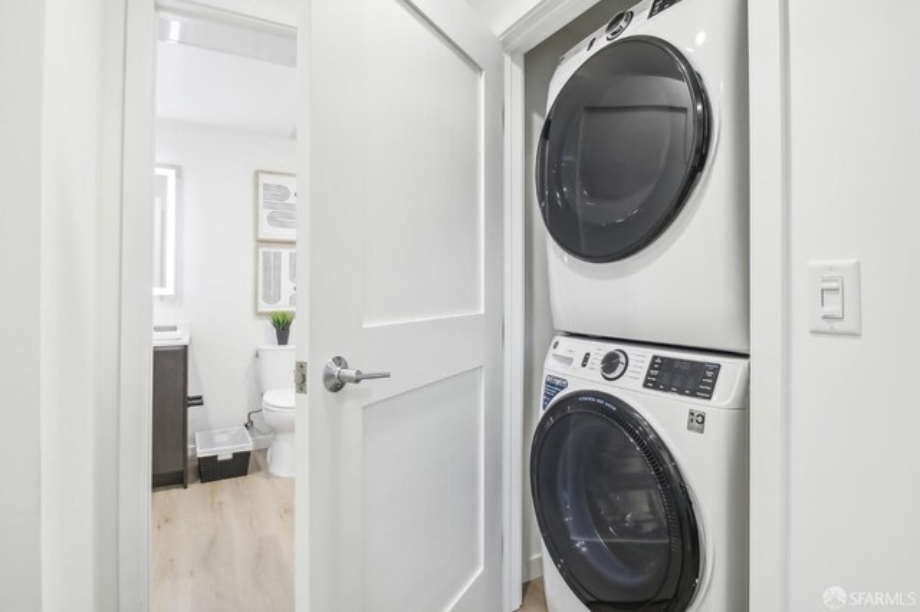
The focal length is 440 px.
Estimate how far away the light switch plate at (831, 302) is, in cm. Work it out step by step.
Endpoints: (834, 260), (834, 335)
Actual size ≈ 12.1 cm
Size in the image = 335 - 260 = 75 px
Distance from the camera = focal length * actual size / size in the image = 440 * 12.1 / 75 = 71.0 cm
